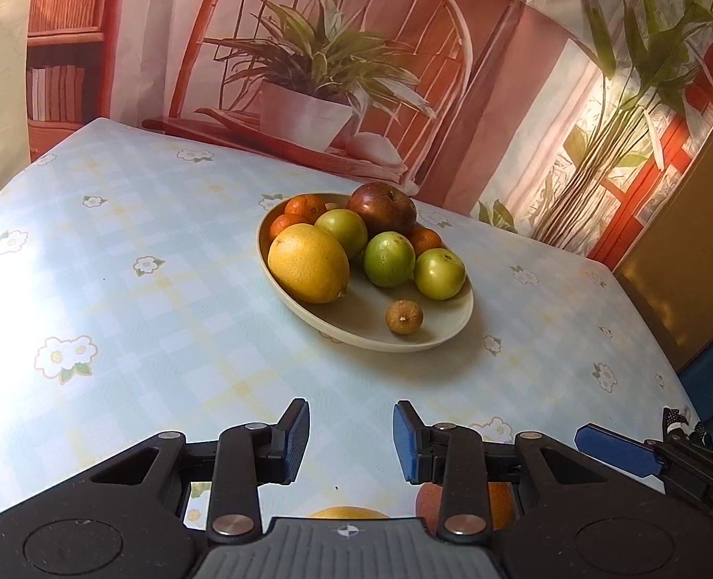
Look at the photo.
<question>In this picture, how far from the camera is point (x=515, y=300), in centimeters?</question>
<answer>41.3 cm</answer>
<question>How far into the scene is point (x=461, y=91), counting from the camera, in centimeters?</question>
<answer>51.0 cm</answer>
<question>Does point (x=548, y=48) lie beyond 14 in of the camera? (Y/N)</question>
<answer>Y</answer>
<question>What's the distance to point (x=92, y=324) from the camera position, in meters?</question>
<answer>0.222 m</answer>
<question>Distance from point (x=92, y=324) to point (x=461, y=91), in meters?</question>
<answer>0.538 m</answer>
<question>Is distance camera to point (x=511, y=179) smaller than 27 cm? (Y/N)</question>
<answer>N</answer>
